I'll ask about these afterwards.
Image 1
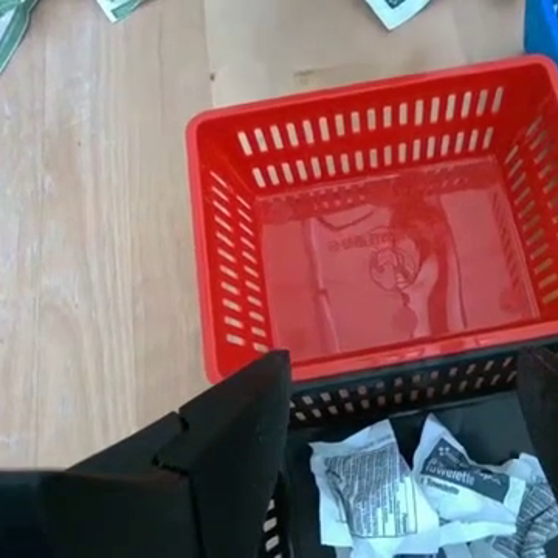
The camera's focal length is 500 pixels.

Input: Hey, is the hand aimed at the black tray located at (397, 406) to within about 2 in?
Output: No
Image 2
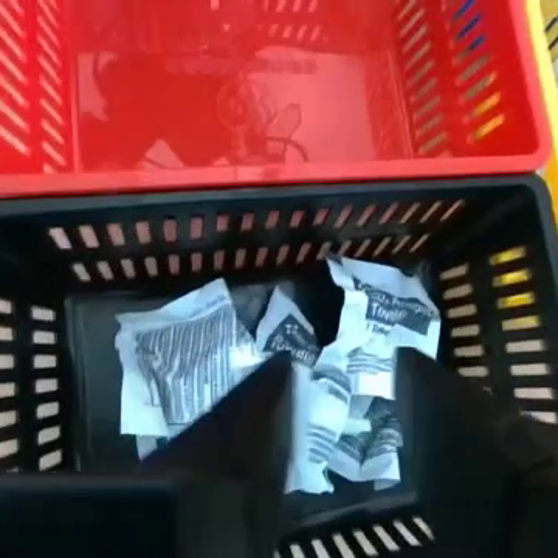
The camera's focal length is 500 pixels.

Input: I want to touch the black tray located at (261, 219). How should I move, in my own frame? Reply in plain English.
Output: Approximately 0.8 in to the left, 1.0 in up and 1.4 in forward.
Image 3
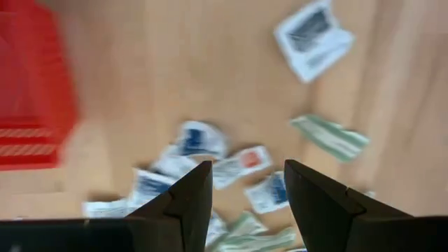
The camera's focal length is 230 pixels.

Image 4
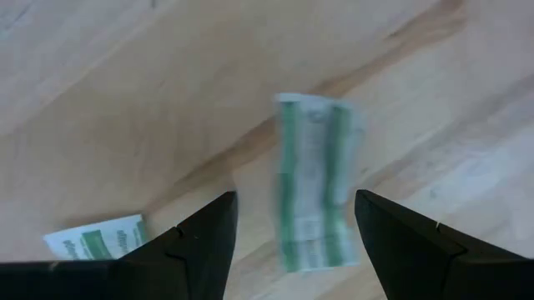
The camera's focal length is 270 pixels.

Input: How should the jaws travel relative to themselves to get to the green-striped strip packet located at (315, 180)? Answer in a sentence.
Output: You'd move 0.4 in to the right, 0.3 in up and 0.2 in forward.
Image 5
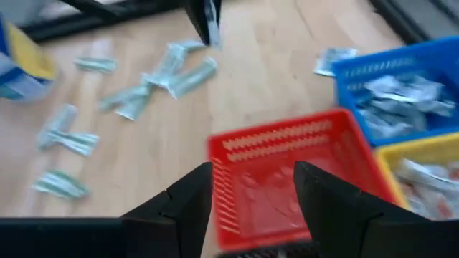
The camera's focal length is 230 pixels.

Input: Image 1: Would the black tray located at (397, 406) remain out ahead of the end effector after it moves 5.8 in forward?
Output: No
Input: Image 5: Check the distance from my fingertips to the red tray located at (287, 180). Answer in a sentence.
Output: The fingertips are 6.7 in from the red tray located at (287, 180).
